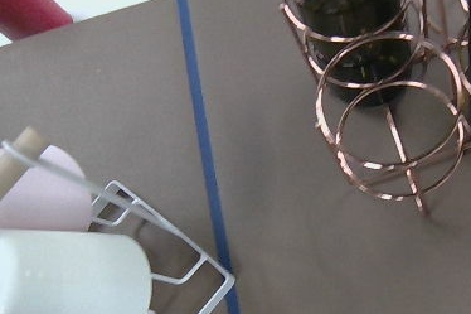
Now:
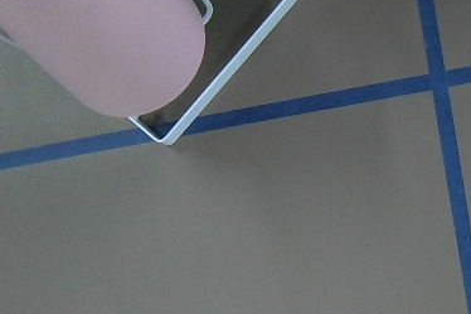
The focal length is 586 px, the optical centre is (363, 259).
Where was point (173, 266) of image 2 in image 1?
out of view
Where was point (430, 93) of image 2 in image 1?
out of view
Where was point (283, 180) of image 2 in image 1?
out of view
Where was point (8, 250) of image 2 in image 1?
out of view
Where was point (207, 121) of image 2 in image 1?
out of view
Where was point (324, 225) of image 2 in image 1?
out of view
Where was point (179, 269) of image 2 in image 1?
out of view
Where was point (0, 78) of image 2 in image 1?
out of view
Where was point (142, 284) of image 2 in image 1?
out of view
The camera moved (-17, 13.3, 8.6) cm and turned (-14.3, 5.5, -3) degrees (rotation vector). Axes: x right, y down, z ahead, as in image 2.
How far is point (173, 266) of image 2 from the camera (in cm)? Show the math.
Same point in image 1: out of view, so can't triangulate
Estimated depth ≈ 36.7 cm
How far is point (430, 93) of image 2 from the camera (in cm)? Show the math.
Same point in image 1: out of view, so can't triangulate
Estimated depth ≈ 35.5 cm
